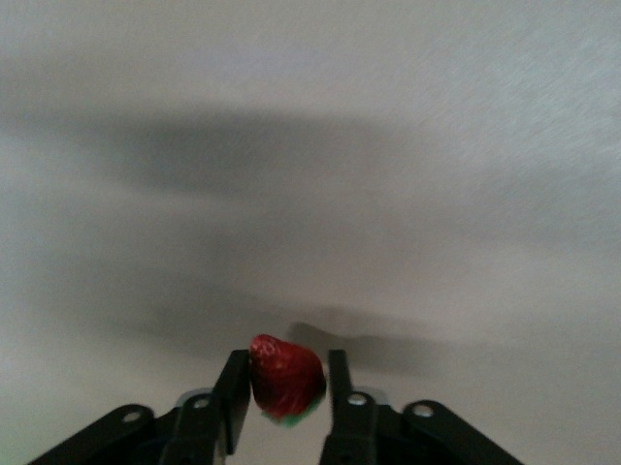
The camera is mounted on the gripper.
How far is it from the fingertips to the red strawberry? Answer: ~2.1 cm
